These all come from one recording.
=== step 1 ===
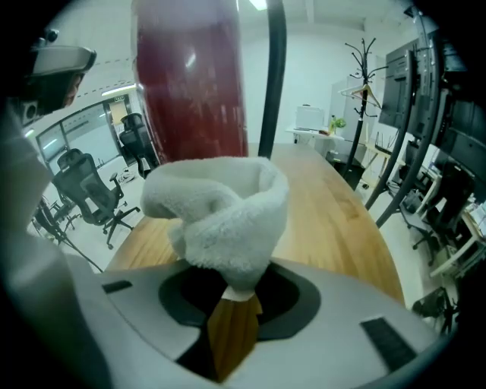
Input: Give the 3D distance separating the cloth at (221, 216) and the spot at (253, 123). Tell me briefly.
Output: Just about 2548 millimeters.
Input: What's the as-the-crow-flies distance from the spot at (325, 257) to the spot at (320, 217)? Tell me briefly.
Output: roughly 92 millimeters
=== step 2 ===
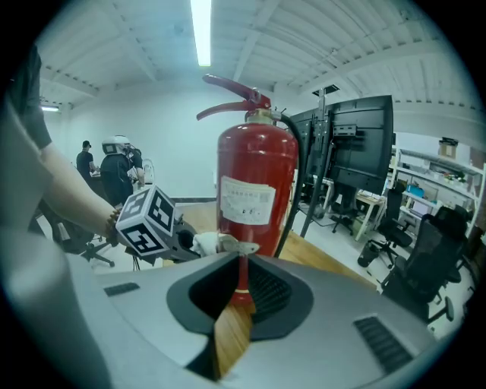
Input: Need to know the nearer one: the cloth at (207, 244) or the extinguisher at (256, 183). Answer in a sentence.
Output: The closer one is the extinguisher.
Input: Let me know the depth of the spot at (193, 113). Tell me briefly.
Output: Roughly 1866 millimeters from the viewpoint.
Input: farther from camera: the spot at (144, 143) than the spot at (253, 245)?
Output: yep
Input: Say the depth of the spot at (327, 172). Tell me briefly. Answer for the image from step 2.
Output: Somewhere near 825 millimeters.
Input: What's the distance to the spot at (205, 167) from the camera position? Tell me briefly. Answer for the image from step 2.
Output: Somewhere near 2284 millimeters.
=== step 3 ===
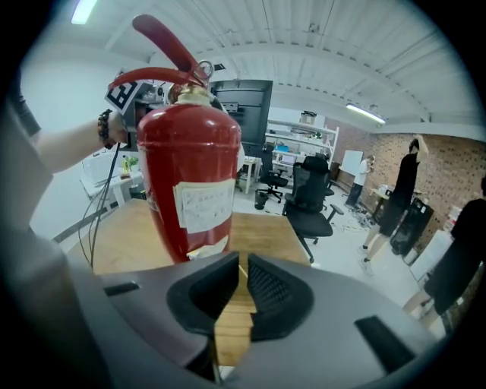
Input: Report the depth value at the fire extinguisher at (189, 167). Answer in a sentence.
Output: It's about 93 millimeters away.
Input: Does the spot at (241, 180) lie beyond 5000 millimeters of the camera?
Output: nope
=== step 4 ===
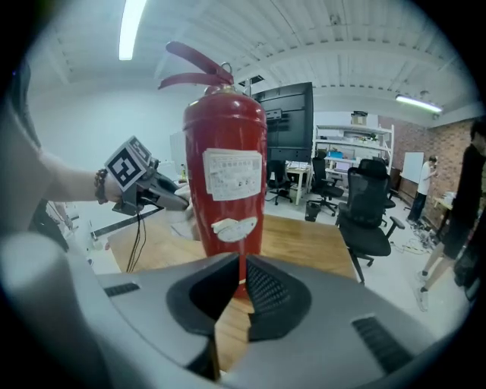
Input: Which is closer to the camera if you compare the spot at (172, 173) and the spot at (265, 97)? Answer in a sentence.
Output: The spot at (265, 97) is nearer the lens.
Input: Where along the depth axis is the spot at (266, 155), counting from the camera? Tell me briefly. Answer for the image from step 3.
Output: Roughly 2250 millimeters from the viewpoint.
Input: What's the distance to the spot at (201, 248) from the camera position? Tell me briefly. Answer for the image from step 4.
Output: Maybe 384 millimeters.
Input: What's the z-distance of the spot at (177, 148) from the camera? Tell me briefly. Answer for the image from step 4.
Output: Maybe 1729 millimeters.
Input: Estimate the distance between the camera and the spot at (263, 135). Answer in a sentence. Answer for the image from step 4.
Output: It's roughly 139 millimeters from the lens.
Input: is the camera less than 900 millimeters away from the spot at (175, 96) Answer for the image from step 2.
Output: nope
